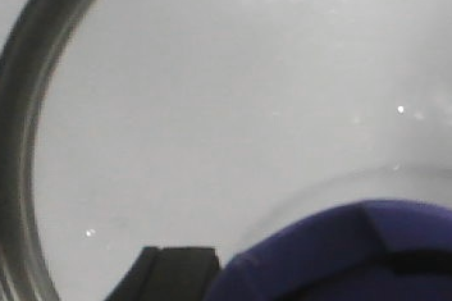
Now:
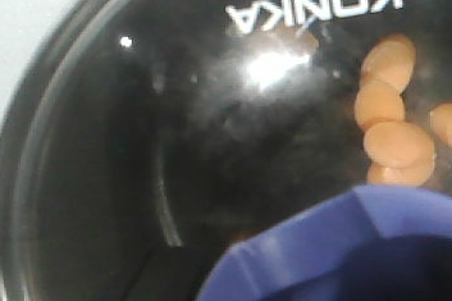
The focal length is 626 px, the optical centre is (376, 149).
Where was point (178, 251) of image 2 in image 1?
on the gripper
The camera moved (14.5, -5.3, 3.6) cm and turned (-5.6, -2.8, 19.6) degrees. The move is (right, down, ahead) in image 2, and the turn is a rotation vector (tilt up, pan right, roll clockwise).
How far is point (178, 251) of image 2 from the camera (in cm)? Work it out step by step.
Match in image 1: it moves with the camera, so can't triangulate
Estimated depth ≈ 10.1 cm
